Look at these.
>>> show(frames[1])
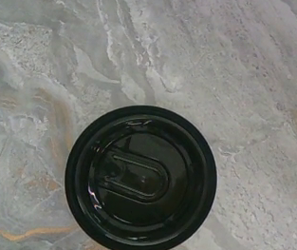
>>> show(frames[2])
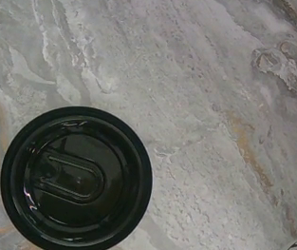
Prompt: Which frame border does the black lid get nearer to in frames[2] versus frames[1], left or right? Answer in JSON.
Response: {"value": "left"}

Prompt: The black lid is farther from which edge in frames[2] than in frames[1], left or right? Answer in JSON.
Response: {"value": "right"}

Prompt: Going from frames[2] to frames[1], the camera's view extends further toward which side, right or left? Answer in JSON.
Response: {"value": "left"}

